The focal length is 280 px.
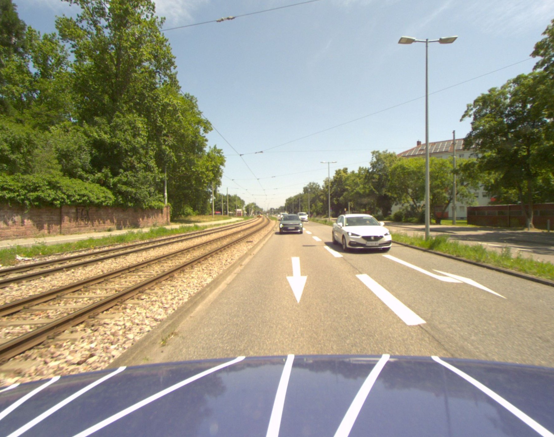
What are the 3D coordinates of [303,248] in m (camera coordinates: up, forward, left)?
(-1.44, 13.39, -1.31)

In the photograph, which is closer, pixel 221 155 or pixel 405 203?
pixel 221 155

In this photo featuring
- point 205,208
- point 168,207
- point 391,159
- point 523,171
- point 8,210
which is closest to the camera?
point 8,210

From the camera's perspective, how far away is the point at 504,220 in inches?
1034

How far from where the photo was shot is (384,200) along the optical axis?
2031 inches

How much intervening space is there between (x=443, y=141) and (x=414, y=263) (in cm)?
6816

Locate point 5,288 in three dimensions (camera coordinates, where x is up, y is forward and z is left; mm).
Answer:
(-1451, 6171, 5607)

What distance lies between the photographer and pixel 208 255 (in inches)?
453

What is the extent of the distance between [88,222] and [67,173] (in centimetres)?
387

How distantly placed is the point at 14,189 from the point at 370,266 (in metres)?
17.8

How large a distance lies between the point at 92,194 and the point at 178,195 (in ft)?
66.2

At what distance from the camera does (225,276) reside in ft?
23.9

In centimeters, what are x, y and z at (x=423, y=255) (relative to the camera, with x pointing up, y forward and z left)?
(-138, 1013, -546)

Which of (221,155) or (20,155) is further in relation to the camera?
(221,155)

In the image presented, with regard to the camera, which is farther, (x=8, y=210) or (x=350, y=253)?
(x=8, y=210)

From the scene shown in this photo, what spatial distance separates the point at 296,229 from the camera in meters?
22.4

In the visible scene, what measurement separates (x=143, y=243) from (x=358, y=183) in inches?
2216

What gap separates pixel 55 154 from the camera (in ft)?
66.4

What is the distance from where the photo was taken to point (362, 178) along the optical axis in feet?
214

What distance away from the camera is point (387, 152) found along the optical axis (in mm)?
52605

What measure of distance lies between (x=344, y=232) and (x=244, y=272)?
17.0 ft

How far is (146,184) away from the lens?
26.1 metres

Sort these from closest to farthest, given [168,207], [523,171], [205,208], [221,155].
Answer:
[523,171], [168,207], [221,155], [205,208]
